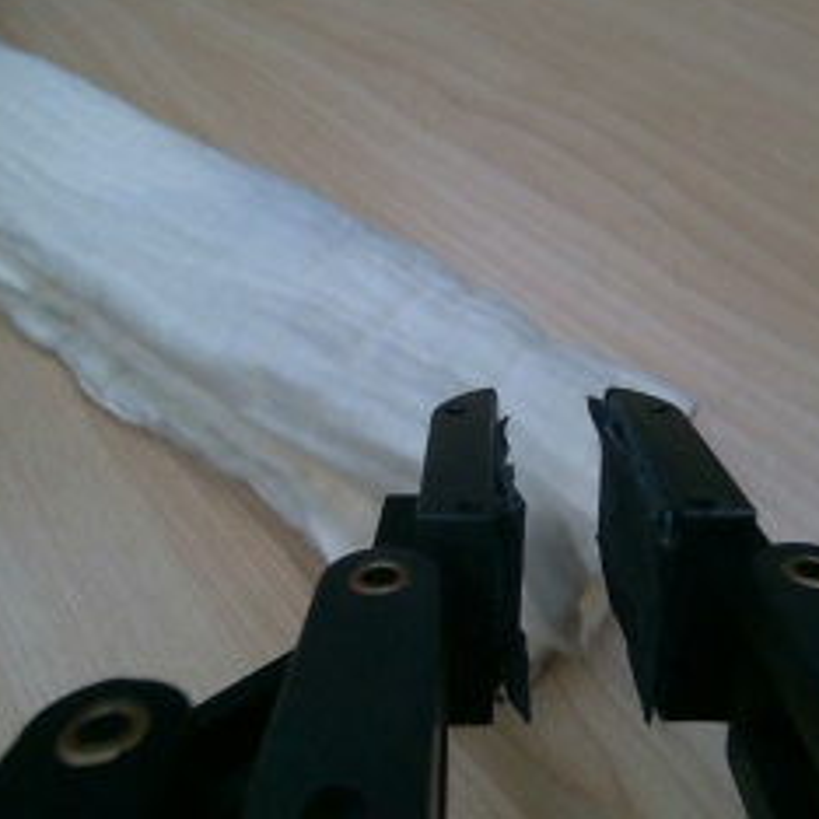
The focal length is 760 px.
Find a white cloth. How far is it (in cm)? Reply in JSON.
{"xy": [253, 323], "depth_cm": 18.0}
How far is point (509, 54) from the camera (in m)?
0.264
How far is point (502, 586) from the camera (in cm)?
7.5
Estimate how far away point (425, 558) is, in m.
0.071
